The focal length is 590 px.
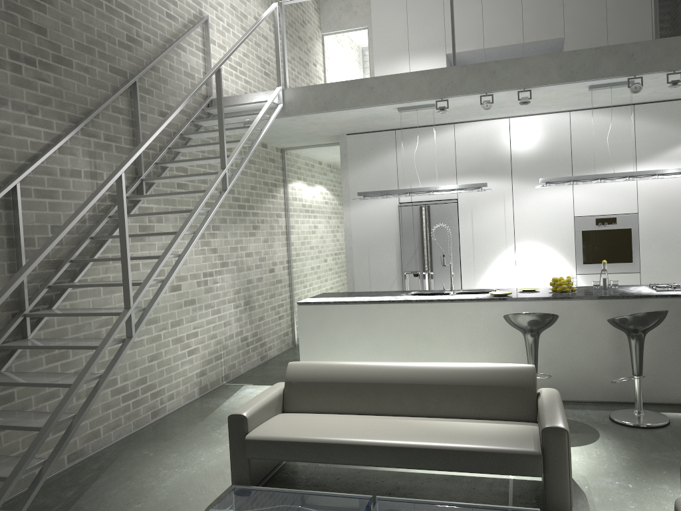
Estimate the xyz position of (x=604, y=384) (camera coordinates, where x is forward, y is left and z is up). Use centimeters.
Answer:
(534, -240, -117)

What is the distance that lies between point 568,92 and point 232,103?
3636mm

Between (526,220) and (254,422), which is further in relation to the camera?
(526,220)

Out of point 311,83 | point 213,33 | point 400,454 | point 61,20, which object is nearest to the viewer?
point 400,454

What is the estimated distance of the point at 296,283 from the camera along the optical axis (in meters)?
8.89

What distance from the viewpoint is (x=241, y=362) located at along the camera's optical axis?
7.29 meters

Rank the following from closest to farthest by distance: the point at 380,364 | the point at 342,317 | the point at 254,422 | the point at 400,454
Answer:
the point at 400,454 < the point at 254,422 < the point at 380,364 < the point at 342,317

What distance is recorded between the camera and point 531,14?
9133mm

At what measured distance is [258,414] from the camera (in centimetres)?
396

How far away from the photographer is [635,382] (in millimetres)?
4837

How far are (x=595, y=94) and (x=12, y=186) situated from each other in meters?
5.57

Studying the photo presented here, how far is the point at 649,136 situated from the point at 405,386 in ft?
15.6

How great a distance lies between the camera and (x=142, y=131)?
18.2 ft

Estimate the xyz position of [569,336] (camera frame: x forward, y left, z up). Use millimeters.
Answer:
(5411, -2102, -741)

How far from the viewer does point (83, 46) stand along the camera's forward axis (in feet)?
15.9

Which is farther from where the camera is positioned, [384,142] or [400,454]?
[384,142]

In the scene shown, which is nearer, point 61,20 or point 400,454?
point 400,454

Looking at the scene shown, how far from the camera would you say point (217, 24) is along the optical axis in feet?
23.2

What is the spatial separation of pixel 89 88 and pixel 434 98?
10.7 ft

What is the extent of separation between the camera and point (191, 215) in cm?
463

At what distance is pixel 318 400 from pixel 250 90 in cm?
498

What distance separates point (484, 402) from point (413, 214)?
3.99m

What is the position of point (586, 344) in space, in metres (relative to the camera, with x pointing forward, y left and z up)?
(5.37, -2.24, -0.81)
